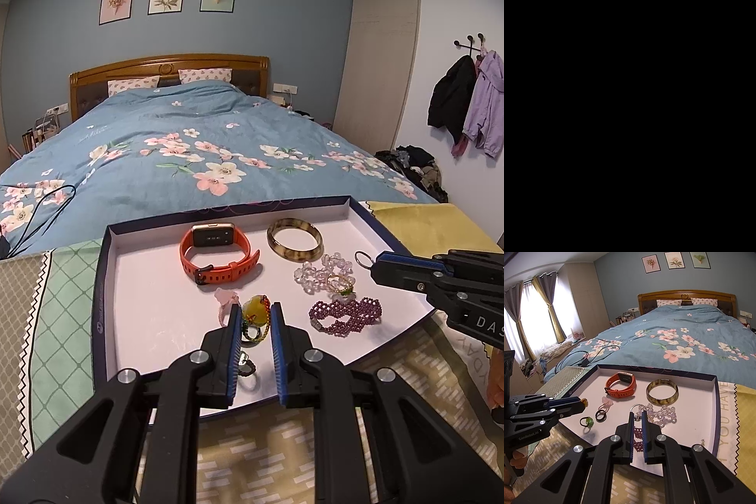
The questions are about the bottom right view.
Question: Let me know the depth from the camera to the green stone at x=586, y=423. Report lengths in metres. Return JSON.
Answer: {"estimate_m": 0.196}

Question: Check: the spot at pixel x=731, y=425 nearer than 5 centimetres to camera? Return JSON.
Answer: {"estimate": false}

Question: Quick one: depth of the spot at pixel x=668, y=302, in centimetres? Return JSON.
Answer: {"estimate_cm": 162.4}

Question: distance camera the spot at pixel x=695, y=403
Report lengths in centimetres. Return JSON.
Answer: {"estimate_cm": 18.3}

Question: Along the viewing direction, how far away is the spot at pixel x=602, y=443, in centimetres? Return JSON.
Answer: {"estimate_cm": 7.2}

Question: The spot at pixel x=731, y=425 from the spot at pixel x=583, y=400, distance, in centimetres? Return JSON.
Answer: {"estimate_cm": 23.8}

